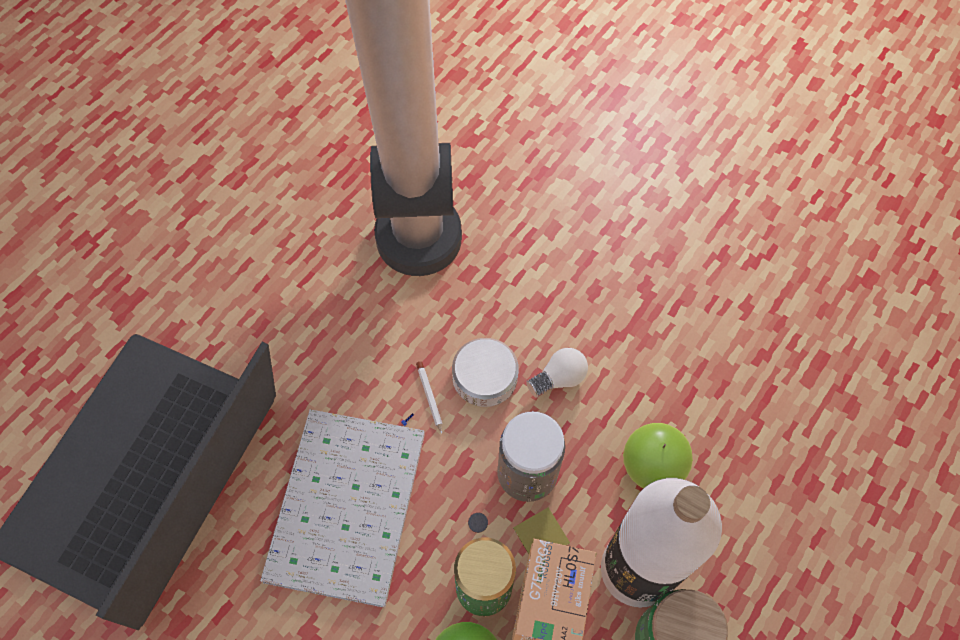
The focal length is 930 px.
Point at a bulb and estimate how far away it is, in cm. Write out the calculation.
Position in the image: (560, 372)
Endpoints: (538, 396), (581, 354)
Size in pixels = sqrt((581 - 538)^2 + (396 - 354)^2) = 60 px
Actual size: about 7.6 cm
Depth = focal length * actual size / size in pixels = 930 * 7.6 / 60 = 117.8 cm
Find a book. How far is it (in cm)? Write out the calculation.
Position in the image: (344, 508)
Endpoints: (322, 594), (362, 419)
Size in pixels = sqrt((362 - 322)^2 + (594 - 419)^2) = 180 px
Actual size: about 21.6 cm
Depth = focal length * actual size / size in pixels = 930 * 21.6 / 180 = 111.6 cm
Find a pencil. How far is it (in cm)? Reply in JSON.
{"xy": [429, 395], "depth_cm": 118.8}
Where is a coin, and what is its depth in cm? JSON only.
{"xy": [478, 522], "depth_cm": 112.4}
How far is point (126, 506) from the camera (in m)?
1.12
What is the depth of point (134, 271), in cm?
127.4
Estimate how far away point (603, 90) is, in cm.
141.4
